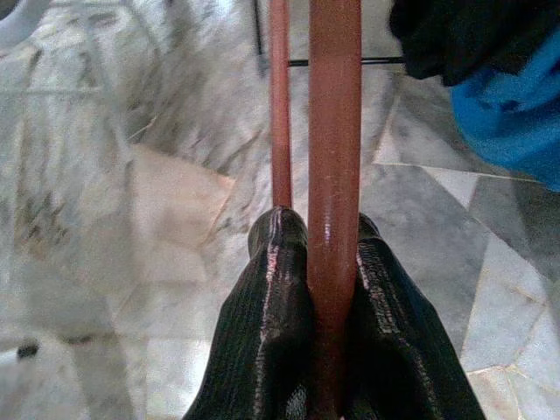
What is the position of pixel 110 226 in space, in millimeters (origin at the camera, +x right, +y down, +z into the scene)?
(-425, 52, 893)

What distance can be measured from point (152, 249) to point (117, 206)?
0.156 metres

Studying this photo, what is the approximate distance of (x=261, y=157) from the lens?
93.1 cm

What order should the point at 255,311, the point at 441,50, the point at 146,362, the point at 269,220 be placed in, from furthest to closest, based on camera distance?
the point at 146,362, the point at 441,50, the point at 269,220, the point at 255,311

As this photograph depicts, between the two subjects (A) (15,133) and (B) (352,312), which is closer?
(B) (352,312)

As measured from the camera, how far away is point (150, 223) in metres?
0.887

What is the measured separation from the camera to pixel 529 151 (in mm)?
604

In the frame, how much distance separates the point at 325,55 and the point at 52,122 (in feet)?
3.902

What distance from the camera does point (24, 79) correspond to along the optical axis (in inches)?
43.37

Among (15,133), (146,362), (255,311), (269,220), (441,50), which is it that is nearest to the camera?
(255,311)

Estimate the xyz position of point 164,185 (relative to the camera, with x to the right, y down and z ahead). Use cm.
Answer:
(-30.0, -5.3, 92.3)

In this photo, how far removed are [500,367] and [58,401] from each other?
3.051 ft

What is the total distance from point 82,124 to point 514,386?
4.010 feet

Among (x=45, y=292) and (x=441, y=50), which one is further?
(x=45, y=292)

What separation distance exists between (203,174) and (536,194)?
820 mm

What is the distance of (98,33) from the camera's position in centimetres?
115.6

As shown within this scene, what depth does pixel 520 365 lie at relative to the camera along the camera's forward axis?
2.362 feet

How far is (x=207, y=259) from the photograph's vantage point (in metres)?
0.840

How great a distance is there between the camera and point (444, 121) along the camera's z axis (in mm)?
942

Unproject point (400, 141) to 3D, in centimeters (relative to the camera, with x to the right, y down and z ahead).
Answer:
(31.2, -16.7, 92.4)

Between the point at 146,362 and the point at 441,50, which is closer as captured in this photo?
the point at 441,50

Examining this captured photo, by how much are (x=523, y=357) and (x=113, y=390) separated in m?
0.861

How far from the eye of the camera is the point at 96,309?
82.9 cm
